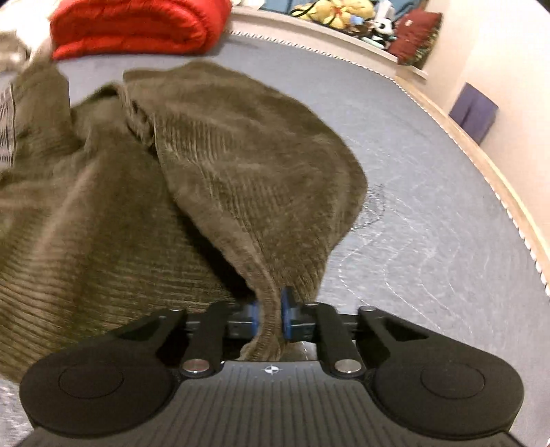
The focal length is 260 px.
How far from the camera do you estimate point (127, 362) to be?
54 millimetres

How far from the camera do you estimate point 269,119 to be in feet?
0.958

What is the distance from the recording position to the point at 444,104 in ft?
3.632

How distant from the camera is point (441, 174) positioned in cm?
46.4

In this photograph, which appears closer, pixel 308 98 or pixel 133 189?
pixel 133 189

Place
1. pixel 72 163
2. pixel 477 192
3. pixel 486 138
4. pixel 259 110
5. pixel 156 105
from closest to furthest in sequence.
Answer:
pixel 72 163 < pixel 156 105 < pixel 259 110 < pixel 477 192 < pixel 486 138

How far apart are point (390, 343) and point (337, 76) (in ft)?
2.968

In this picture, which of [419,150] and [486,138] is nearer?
[419,150]

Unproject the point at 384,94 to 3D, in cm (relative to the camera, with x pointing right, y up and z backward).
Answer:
(39.1, 49.8, -77.1)

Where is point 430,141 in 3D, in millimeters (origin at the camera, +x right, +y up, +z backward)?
(425, 250, -582)

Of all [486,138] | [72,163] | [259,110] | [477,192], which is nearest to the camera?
[72,163]

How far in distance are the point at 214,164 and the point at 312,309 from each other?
6.25 inches

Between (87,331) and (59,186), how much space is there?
0.449ft

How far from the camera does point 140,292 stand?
156 millimetres

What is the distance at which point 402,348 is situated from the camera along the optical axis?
0.204ft

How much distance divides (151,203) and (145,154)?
0.061 m

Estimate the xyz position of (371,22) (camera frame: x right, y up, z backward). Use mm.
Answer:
(522, 1151, -977)

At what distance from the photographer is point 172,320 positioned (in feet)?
0.262

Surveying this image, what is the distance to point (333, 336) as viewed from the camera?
73 mm

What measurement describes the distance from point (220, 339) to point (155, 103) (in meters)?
0.263

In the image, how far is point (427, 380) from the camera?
47 mm

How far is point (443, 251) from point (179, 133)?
1.171ft

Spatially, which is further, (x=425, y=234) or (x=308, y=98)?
(x=308, y=98)
